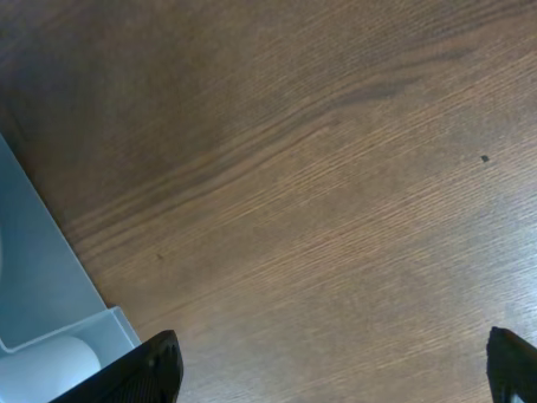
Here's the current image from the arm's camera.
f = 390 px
approach-axis distance from the fingertips to the container at (x=36, y=329) (mm) = 192
left or right from the gripper to the container at (x=36, y=329) = left
